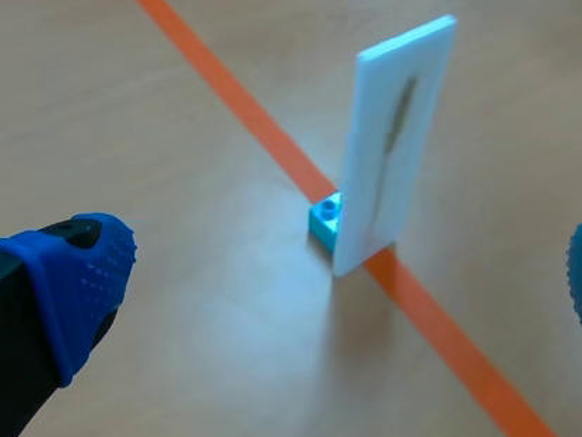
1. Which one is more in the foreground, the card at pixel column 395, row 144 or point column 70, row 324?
Point column 70, row 324.
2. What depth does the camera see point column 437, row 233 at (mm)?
328 millimeters.
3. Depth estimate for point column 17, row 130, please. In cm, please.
36.7 centimeters.
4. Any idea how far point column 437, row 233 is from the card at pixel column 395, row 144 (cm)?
10.0 centimeters.
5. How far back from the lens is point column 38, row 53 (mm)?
410 millimeters.
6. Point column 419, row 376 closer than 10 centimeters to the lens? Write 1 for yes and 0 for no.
0
